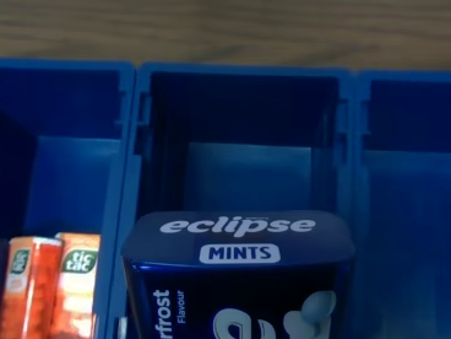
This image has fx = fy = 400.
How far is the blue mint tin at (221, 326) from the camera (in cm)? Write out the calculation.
Real size ≈ 3.3 cm
Opposite edges: (137, 326), (336, 326)
Apparent size = 336 - 137 = 199 px
Distance from the camera = focal length × real size / apparent size = 400 × 3.3 / 199 = 6.6 cm
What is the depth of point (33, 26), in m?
0.290
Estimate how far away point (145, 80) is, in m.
0.182
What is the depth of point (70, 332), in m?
0.225
